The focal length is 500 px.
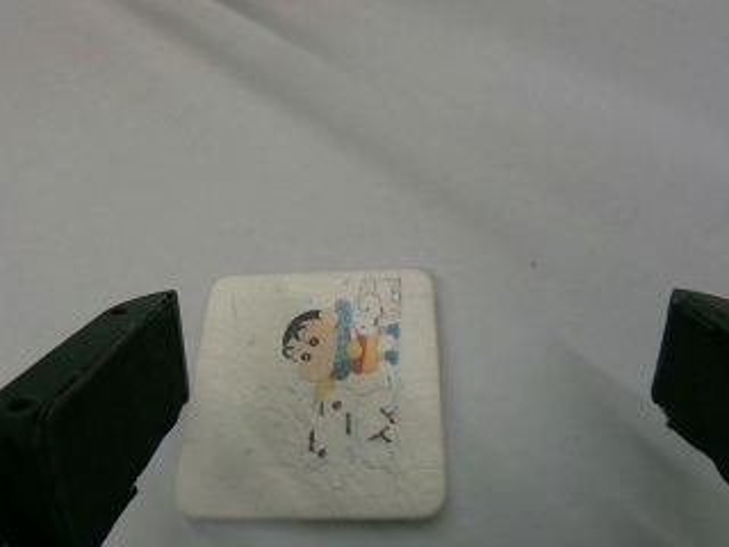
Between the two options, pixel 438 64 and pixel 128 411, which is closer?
pixel 128 411

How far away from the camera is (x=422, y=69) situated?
17.0 centimetres

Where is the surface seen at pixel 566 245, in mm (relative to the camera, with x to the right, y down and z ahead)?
(54, -8, 133)

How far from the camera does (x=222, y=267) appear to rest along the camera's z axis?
0.456 ft

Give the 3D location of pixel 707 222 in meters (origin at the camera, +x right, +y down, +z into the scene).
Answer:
(0.093, -0.014, 0.132)

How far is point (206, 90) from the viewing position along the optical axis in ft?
0.574

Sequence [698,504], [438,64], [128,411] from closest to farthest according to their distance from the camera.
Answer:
1. [128,411]
2. [698,504]
3. [438,64]

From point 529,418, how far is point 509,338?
0.020 metres

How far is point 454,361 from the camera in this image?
0.120 meters

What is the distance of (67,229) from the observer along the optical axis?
0.151m

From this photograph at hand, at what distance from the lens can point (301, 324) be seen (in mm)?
123

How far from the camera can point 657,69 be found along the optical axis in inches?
6.31

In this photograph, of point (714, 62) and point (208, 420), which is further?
point (714, 62)

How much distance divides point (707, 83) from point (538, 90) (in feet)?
0.174

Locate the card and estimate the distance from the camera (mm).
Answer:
(313, 395), 114 mm

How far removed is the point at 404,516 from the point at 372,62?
14.4 cm

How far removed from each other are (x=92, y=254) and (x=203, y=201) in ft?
0.116

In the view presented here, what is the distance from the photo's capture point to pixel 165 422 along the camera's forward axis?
0.083 metres
